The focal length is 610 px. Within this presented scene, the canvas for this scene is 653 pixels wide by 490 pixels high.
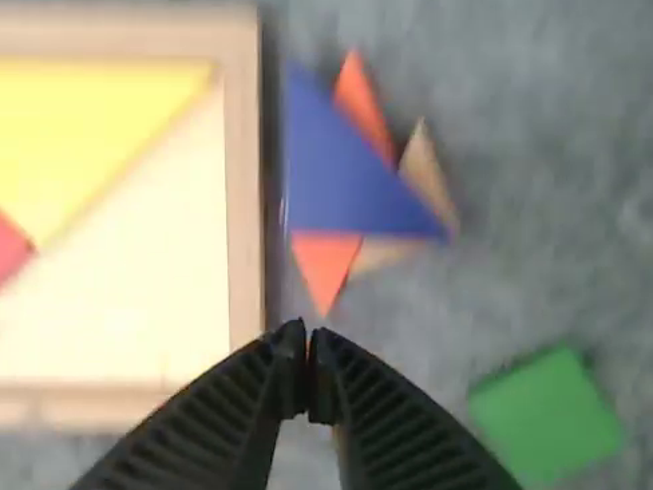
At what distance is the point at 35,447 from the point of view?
0.649 feet

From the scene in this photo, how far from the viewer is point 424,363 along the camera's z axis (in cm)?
19.0

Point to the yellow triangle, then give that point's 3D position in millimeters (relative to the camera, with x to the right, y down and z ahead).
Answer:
(39,138), at (-79, -29, 169)

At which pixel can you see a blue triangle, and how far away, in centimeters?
[340,178], 16.5 centimeters

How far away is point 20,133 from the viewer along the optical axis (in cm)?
16.9

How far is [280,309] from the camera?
187mm

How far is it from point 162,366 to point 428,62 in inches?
4.74

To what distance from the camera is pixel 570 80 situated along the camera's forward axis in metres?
0.172

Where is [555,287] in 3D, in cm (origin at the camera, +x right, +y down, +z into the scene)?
(7.0, 1.3, 18.4)

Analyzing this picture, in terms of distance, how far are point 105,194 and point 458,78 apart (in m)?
0.107

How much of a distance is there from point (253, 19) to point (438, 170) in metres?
0.066

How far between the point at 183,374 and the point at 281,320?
1.36 inches

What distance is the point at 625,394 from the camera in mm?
191

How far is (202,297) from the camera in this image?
0.606 ft

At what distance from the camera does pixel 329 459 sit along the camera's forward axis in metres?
0.197

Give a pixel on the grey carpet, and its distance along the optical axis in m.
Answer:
[608,85], 0.172 m

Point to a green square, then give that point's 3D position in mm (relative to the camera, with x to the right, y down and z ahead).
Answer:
(543,413), at (65, 50, 183)

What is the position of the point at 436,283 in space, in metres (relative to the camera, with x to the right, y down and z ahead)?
(0.034, 0.012, 0.185)

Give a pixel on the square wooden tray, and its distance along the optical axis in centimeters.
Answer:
[245, 165], 17.3 centimeters
